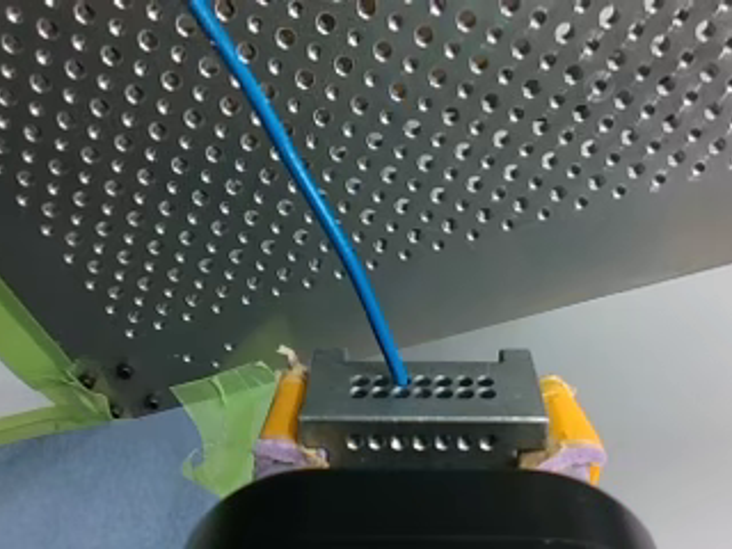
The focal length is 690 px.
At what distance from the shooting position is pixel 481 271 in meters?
0.393

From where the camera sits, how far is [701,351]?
41.9cm

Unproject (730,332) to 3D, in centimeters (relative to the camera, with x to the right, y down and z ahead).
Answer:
(22.4, 3.6, 40.9)

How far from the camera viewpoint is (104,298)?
423 millimetres

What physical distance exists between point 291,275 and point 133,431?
0.957ft

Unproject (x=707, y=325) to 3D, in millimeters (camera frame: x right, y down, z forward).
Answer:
(208, 31, 407)

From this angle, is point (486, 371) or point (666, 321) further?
point (666, 321)

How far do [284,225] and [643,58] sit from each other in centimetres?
20.0

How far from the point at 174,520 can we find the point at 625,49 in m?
0.537

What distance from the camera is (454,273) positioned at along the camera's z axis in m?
0.396

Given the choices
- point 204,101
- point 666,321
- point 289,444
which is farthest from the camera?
point 666,321

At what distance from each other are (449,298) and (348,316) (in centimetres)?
6.3

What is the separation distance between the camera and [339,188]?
1.203 feet

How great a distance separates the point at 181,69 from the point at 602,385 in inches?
12.34

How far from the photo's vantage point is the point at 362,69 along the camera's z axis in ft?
1.077

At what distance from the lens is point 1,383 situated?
0.480 meters

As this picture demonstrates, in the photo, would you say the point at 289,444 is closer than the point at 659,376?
Yes

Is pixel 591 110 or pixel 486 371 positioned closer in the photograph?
pixel 486 371

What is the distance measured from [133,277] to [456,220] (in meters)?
0.190

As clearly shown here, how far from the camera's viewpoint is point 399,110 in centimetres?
33.9

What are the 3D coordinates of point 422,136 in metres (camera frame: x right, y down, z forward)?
(0.028, -0.069, 0.345)

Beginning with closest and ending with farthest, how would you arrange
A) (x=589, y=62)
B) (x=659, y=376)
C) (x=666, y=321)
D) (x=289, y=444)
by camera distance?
(x=289, y=444) < (x=589, y=62) < (x=666, y=321) < (x=659, y=376)

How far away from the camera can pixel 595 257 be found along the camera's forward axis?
1.253 ft
